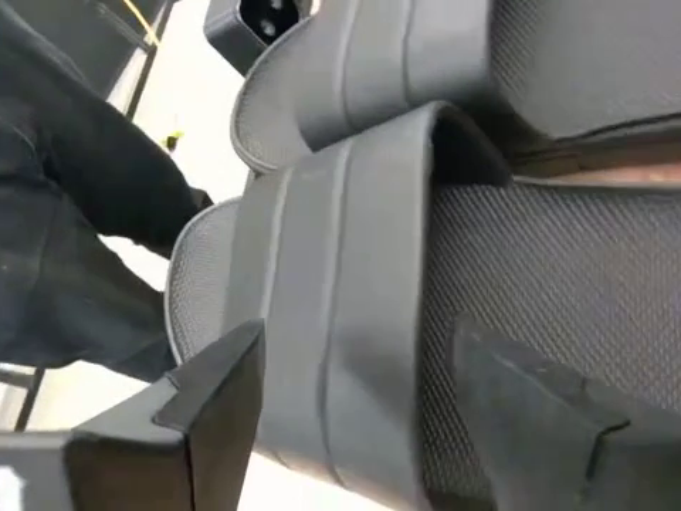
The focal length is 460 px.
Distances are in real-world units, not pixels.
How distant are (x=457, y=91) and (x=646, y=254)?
71 millimetres

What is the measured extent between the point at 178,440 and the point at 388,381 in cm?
6.9

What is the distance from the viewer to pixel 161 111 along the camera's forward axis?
81.89 inches

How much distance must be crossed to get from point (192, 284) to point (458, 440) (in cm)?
12.6

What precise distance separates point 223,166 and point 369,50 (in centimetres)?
163.4

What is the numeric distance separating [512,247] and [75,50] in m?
2.55

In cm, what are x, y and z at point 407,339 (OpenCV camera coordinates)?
(1.6, 2.1, 11.4)

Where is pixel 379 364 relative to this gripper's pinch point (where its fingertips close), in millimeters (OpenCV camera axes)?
(6, 8, 8)

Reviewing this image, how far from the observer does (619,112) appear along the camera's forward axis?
0.15 meters

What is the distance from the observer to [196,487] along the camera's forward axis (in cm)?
6.0

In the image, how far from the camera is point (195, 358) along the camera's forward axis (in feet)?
0.26

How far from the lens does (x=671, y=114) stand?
0.481ft

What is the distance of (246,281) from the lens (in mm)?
159

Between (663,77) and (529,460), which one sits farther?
(663,77)

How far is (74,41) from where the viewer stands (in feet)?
6.85

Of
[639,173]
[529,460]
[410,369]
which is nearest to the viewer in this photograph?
[529,460]

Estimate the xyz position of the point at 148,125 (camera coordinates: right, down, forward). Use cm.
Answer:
(-90.3, -60.8, 210.2)

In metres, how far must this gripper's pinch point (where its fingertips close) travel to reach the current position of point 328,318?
0.02

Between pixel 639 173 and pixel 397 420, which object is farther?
pixel 639 173

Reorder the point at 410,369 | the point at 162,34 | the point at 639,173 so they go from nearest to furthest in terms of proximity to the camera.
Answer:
the point at 410,369 → the point at 639,173 → the point at 162,34

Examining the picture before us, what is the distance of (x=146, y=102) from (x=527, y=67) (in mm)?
2347

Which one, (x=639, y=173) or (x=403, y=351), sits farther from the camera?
(x=639, y=173)

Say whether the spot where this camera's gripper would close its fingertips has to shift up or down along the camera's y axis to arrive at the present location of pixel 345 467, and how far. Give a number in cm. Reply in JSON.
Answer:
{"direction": "down", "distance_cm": 3.8}

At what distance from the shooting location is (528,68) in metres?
0.17

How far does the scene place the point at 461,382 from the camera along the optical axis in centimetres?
9.8

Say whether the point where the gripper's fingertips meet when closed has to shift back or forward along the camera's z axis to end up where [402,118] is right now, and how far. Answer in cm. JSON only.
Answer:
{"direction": "forward", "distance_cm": 2.9}

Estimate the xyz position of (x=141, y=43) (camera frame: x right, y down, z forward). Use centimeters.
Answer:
(-103.4, -109.8, 231.6)
